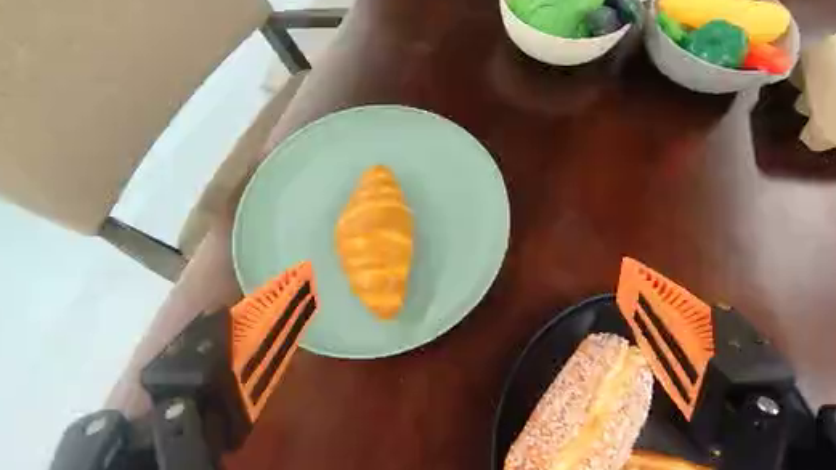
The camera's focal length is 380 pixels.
<question>How long does the orange-brown croissant measure from end to end?</question>
<answer>14 cm.</answer>
<question>How much jaw opening does the orange-brown croissant require?</question>
<answer>7 cm.</answer>
<question>the black plate near column 512, row 413 or the sugared bun nearer to camera</question>
<answer>The sugared bun.</answer>
<question>please estimate depth for the beige chair</question>
<answer>49 cm.</answer>
